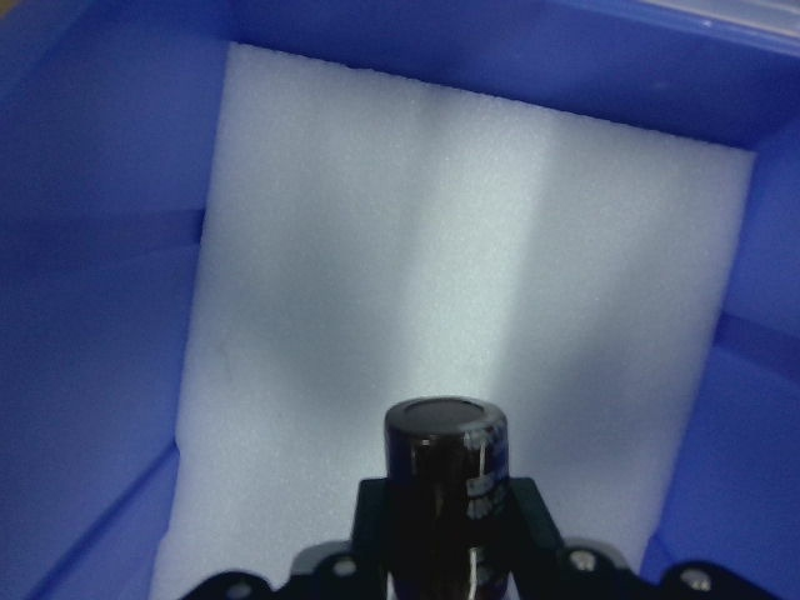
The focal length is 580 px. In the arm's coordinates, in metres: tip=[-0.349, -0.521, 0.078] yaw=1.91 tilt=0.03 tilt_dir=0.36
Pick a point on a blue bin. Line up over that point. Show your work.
Blue bin: pixel (100, 250)
Spot straight below the gripper: (446, 513)
Gap right in the picture ≈ -0.090 m
Gap up in the picture ≈ 0.074 m
Picture right, in the arm's axes = (cos(yaw), sin(yaw)) = (cos(1.91), sin(1.91)) = (-0.333, 0.943)
Picture up, in the arm's axes = (-sin(yaw), cos(yaw)) = (-0.943, -0.333)
Move = gap right · picture right + gap up · picture up = -0.090 · (-0.333, 0.943) + 0.074 · (-0.943, -0.333) = (-0.040, -0.110) m
Target = tip + move = (-0.349, -0.521) + (-0.040, -0.110) = (-0.389, -0.631) m
Length of the move = √((-0.040)² + (-0.110)²) = 0.117 m
Lined up before moving (within 0.02 m)? 0.117 ≥ 0.02, so no
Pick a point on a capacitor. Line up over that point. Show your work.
Capacitor: pixel (448, 480)
Spot straight below the gripper: (446, 513)
Gap right in the picture ≈ -0.002 m
Gap up in the picture ≈ 0.022 m
Picture right, in the arm's axes = (cos(yaw), sin(yaw)) = (cos(1.91), sin(1.91)) = (-0.333, 0.943)
Picture up, in the arm's axes = (-sin(yaw), cos(yaw)) = (-0.943, -0.333)
Move = gap right · picture right + gap up · picture up = -0.002 · (-0.333, 0.943) + 0.022 · (-0.943, -0.333) = (-0.020, -0.009) m
Target = tip + move = (-0.349, -0.521) + (-0.020, -0.009) = (-0.369, -0.530) m
Length of the move = √((-0.020)² + (-0.009)²) = 0.022 m
Lined up before moving (within 0.02 m)? 0.022 ≥ 0.02, so no
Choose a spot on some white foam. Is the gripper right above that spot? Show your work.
White foam: pixel (413, 226)
Spot straight below the gripper: (446, 513)
Gap right in the picture ≈ -0.007 m
Gap up in the picture ≈ 0.079 m
Picture right, in the arm's axes = (cos(yaw), sin(yaw)) = (cos(1.91), sin(1.91)) = (-0.333, 0.943)
Picture up, in the arm's axes = (-sin(yaw), cos(yaw)) = (-0.943, -0.333)
Move = gap right · picture right + gap up · picture up = -0.007 · (-0.333, 0.943) + 0.079 · (-0.943, -0.333) = (-0.072, -0.033) m
Target = tip + move = (-0.349, -0.521) + (-0.072, -0.033) = (-0.421, -0.554) m
Length of the move = √((-0.072)² + (-0.033)²) = 0.079 m
Lined up (within 0.02 m)? 0.079 ≥ 0.02, so no
